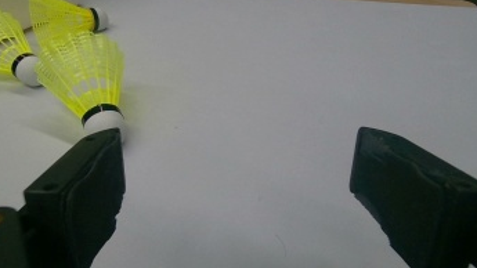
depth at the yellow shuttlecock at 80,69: 204 mm
